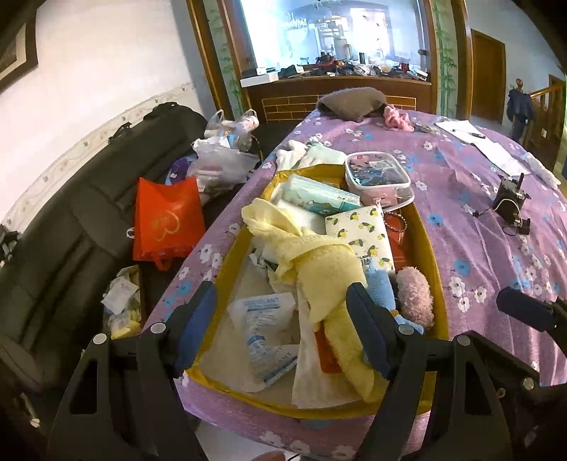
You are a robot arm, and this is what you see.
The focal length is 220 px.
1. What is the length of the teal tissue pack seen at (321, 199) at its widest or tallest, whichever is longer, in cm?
7.2 centimetres
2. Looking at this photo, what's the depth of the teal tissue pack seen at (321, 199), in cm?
20.5 centimetres
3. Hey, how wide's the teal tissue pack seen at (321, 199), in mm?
30 millimetres
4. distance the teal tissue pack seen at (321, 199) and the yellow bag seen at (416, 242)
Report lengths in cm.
10.6 centimetres
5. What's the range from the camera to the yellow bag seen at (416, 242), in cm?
18.8 centimetres
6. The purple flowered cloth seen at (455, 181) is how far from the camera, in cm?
28.8 centimetres
